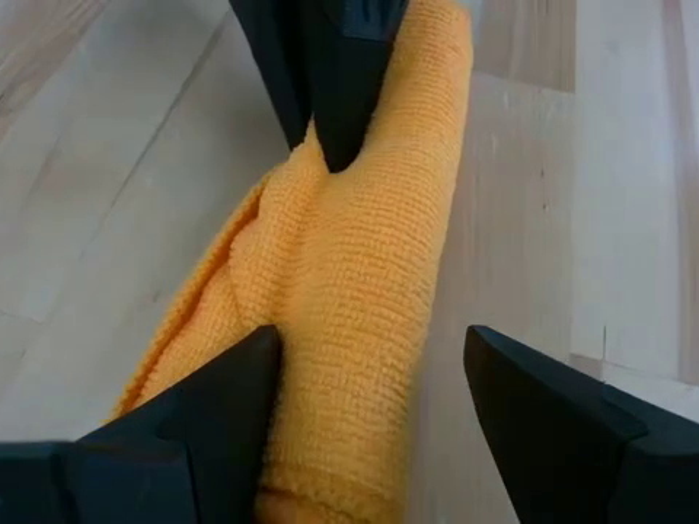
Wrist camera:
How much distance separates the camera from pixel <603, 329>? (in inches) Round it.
5
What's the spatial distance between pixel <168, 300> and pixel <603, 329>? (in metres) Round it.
0.11
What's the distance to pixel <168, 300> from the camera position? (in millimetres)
117
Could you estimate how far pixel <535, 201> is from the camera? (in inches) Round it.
5
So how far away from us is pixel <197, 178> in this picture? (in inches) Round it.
5
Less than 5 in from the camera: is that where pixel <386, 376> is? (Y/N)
Y
